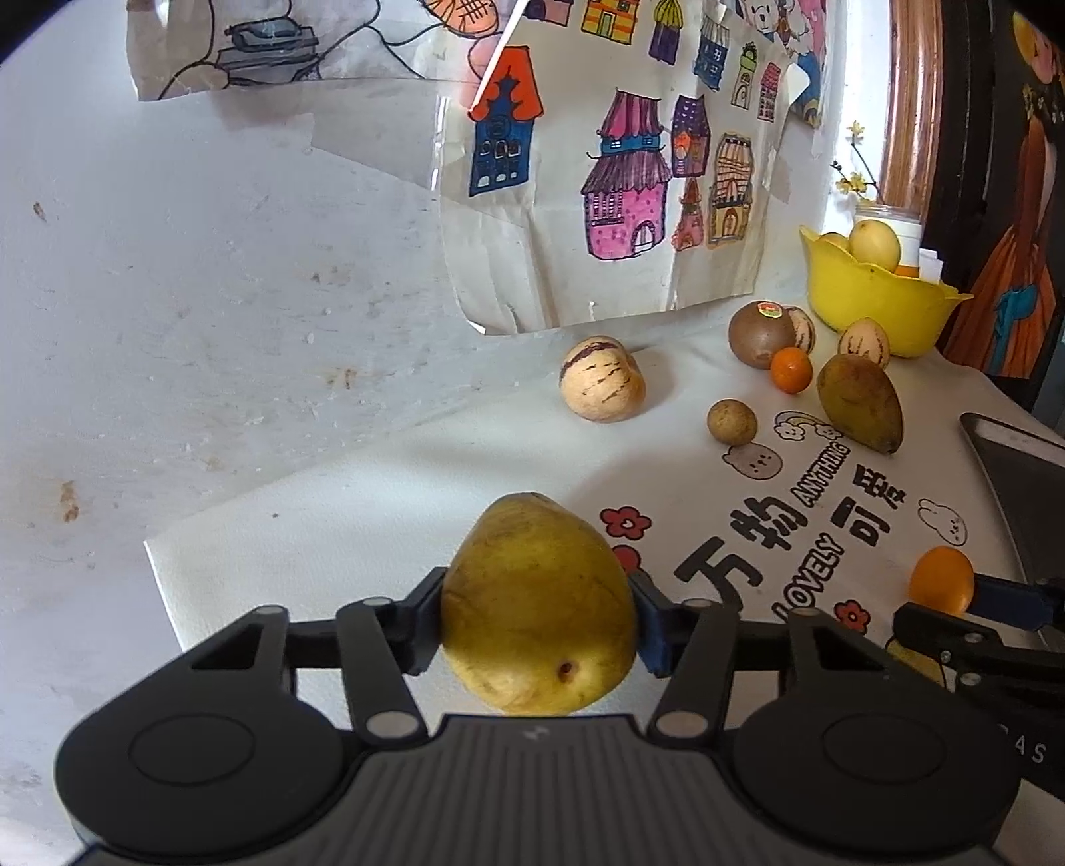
Please work out how wide the large yellow pear is.
approximately 52 millimetres
Which sits further from the lens, the white printed cloth or the large yellow pear?
the white printed cloth
Based on this photo, what's the distance between the white printed cloth seen at (373,493) and the large yellow pear seen at (538,607)?
approximately 126 millimetres
